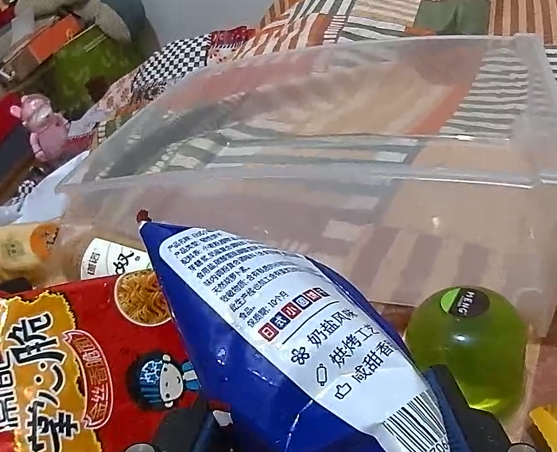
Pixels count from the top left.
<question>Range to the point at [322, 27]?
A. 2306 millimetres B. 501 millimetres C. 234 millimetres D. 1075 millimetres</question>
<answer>B</answer>
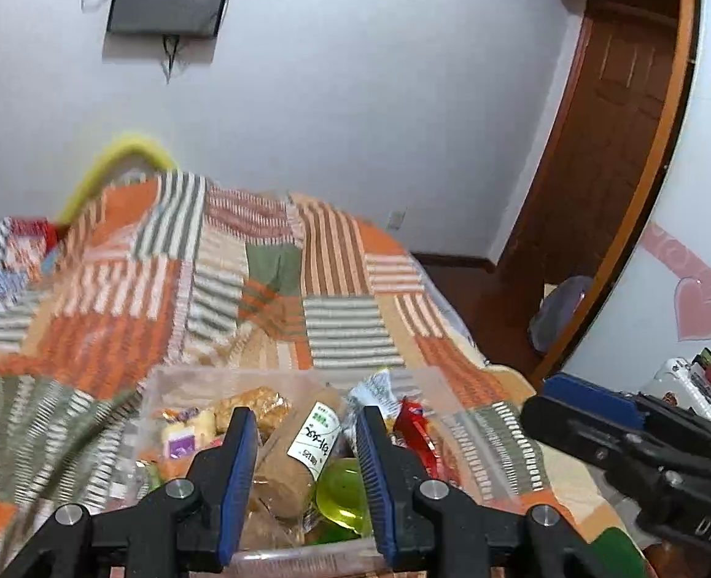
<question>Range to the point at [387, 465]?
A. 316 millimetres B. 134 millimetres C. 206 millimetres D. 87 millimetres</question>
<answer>D</answer>
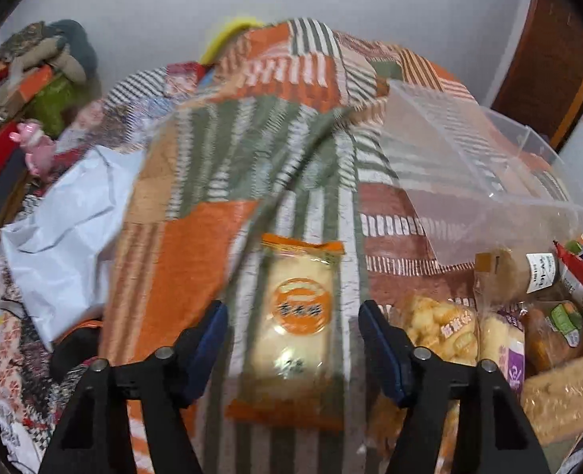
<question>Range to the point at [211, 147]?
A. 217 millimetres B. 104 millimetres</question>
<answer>A</answer>
